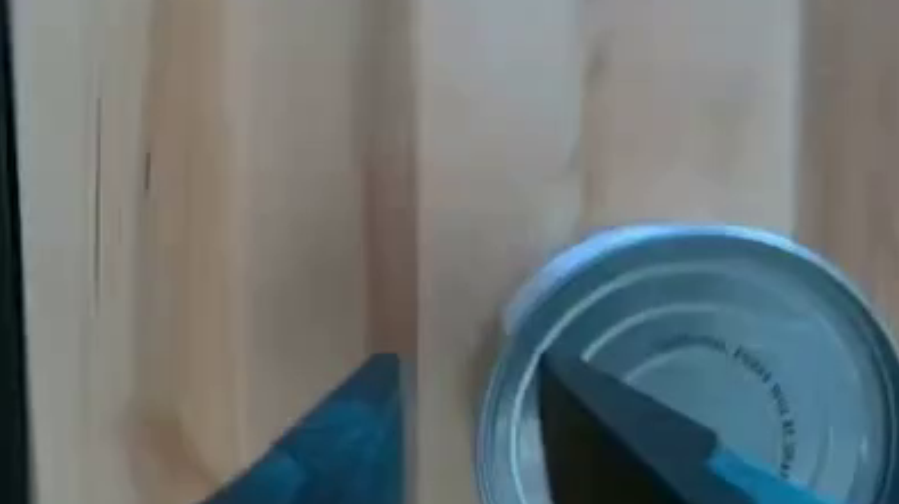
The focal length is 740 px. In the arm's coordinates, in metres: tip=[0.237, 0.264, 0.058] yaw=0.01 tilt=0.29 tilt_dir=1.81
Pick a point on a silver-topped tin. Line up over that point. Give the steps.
Silver-topped tin: at (740, 391)
Going straight down, the gripper lands at: (478, 316)
Offset right in the picture ≈ 0.051 m
Offset up in the picture ≈ -0.011 m
Picture right, in the arm's axes = (cos(yaw), sin(yaw)) = (cos(0.01), sin(0.01)) = (1.000, 0.010)
Picture up, in the arm's axes = (-sin(yaw), cos(yaw)) = (-0.010, 1.000)
Move = offset right × picture right + offset up × picture up = 0.051 × (1.000, 0.010) + (-0.011) × (-0.010, 1.000) = (0.051, -0.010) m
Goal = tip + move = (0.237, 0.264) + (0.051, -0.010) = (0.288, 0.254) m
Distance to move = √(0.051² + (-0.010)²) = 0.052 m
Lined up to begin with (within 0.02 m)? 0.052 ≥ 0.02, so no
